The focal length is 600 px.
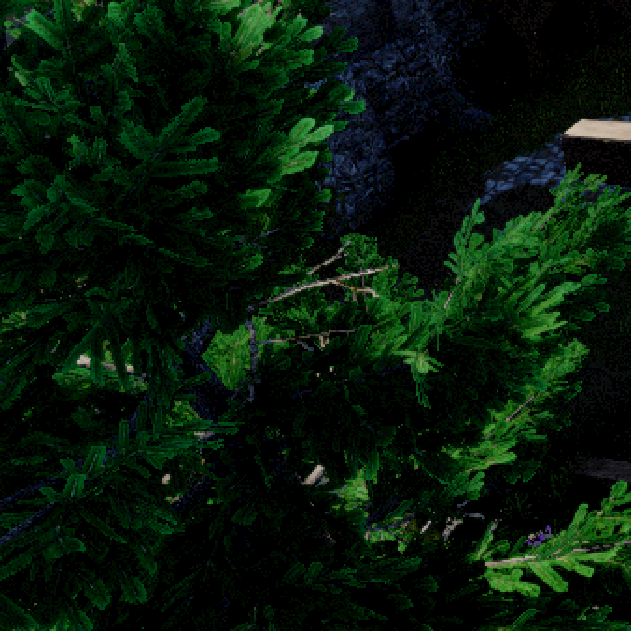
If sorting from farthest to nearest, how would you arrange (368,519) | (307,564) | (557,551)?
(368,519), (557,551), (307,564)

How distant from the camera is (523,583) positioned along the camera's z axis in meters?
3.71

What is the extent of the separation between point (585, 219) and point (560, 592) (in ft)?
7.92

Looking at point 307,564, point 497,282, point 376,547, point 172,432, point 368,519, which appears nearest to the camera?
point 497,282

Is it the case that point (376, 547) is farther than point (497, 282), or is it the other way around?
point (376, 547)

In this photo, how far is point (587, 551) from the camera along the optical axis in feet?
12.6

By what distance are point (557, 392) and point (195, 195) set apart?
171 inches

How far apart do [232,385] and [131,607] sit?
4.32 ft

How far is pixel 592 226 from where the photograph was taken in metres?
2.97

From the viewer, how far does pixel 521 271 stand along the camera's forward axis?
331 centimetres

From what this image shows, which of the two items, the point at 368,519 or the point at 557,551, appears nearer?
the point at 557,551

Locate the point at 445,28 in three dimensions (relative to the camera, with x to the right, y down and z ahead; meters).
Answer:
(4.11, -8.95, 17.98)

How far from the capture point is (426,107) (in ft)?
58.2

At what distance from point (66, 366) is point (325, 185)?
16.0m

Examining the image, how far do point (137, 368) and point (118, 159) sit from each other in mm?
890

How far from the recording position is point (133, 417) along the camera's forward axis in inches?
105

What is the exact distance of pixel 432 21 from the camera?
1752 cm

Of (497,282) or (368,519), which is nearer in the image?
(497,282)

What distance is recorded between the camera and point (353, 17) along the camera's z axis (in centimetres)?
1667

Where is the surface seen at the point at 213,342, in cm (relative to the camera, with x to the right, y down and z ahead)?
(-76, 20, 475)

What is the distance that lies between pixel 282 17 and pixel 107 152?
1.79 m

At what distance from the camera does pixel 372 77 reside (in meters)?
16.7

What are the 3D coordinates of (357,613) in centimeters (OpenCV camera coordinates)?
(17, 108, 221)
